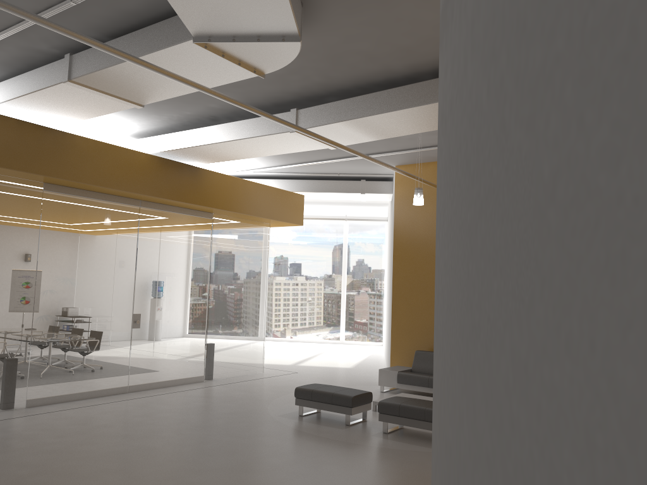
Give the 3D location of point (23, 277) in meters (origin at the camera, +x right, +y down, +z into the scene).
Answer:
(-4.31, 0.50, 8.04)

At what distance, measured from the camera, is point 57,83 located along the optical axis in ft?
21.3

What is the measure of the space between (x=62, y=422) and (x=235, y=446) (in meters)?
2.50

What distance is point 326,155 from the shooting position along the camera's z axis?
1110cm

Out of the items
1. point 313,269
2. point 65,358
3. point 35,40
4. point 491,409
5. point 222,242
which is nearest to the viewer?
point 491,409

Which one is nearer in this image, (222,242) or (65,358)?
(65,358)

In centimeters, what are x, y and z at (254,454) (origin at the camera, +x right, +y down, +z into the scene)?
(-76, 234, 620)

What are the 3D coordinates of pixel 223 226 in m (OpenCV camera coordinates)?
(-2.03, -0.33, 11.33)

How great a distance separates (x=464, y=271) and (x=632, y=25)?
1.62 m

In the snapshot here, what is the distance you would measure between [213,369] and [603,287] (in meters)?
10.7

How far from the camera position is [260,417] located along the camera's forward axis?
7.96m

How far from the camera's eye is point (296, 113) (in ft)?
25.4

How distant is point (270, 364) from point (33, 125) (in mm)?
8016

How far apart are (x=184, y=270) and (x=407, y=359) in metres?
4.71

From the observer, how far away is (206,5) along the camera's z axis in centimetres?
456

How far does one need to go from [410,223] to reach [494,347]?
9.78 meters

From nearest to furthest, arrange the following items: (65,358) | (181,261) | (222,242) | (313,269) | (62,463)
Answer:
(62,463) < (65,358) < (181,261) < (222,242) < (313,269)

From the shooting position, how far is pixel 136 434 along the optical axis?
682cm

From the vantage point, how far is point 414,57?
6356 mm

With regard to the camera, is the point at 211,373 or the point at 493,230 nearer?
the point at 493,230

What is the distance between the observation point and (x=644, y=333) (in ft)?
2.62

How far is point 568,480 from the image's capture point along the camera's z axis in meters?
1.08

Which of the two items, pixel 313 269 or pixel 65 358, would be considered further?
pixel 313 269
